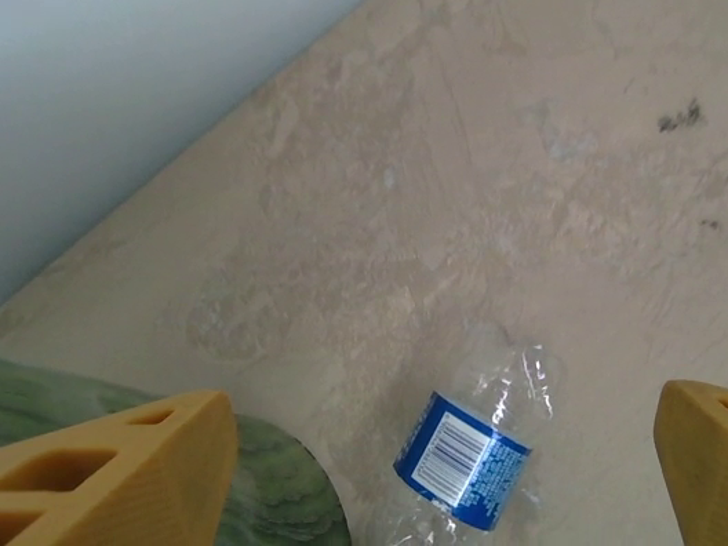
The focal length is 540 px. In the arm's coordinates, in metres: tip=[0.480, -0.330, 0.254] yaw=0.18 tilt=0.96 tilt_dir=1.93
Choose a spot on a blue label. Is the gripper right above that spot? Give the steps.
Blue label: at (458, 462)
Spot straight below the gripper: (539, 467)
Offset right in the image ≈ -0.032 m
Offset up in the image ≈ 0.000 m
Image right, in the arm's axes = (cos(yaw), sin(yaw)) = (cos(0.18), sin(0.18)) = (0.984, 0.179)
Image up, in the arm's axes = (-sin(yaw), cos(yaw)) = (-0.179, 0.984)
Move = offset right × image right + offset up × image up = -0.032 × (0.984, 0.179) + 0.000 × (-0.179, 0.984) = (-0.031, -0.006) m
Goal = tip + move = (0.480, -0.330) + (-0.031, -0.006) = (0.449, -0.336) m
Distance to move = √((-0.031)² + (-0.006)²) = 0.032 m
Lined up (within 0.02 m)? 0.032 ≥ 0.02, so no
